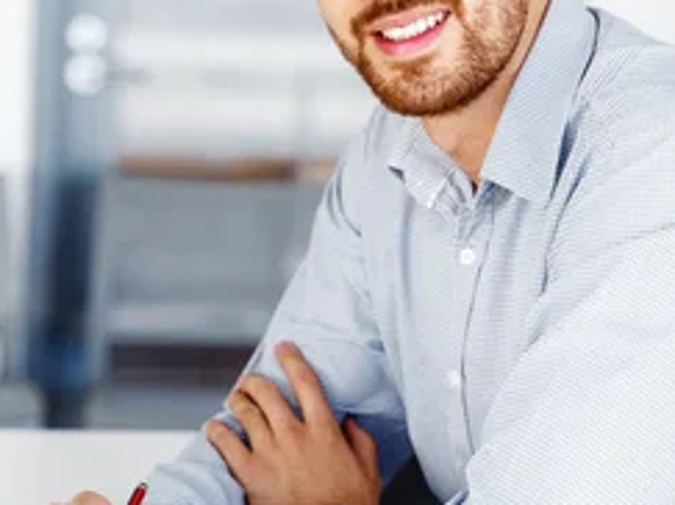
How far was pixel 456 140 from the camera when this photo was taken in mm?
1742

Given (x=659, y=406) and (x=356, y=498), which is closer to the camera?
(x=659, y=406)

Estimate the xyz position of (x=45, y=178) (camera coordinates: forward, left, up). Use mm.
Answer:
(4388, 675, 170)

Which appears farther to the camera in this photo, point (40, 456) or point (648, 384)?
point (40, 456)

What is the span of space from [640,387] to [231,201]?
10.4 feet

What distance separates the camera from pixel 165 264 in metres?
4.49

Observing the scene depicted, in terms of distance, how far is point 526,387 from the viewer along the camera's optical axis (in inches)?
55.8

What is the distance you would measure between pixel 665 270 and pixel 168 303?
3.15 metres

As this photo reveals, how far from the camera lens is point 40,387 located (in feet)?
14.7

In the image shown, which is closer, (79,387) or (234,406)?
(234,406)

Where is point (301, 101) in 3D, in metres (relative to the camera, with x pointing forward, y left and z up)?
(4.55, 0.09, 0.36)

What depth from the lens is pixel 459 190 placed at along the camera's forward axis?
67.5 inches

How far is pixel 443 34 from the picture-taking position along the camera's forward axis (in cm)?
166

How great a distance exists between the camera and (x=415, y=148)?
69.7 inches

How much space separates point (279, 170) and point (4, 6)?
2.50 feet

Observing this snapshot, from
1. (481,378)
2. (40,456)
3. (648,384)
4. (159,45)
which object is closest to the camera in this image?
(648,384)

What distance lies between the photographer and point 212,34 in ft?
14.7

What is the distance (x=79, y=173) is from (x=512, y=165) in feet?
9.56

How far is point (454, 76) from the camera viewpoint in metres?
1.67

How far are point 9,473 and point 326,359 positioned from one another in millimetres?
360

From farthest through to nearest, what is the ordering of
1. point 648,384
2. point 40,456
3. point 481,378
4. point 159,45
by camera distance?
point 159,45 > point 40,456 > point 481,378 > point 648,384

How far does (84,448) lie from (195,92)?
2440mm

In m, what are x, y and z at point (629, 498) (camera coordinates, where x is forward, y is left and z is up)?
(1.38, -0.21, -0.17)
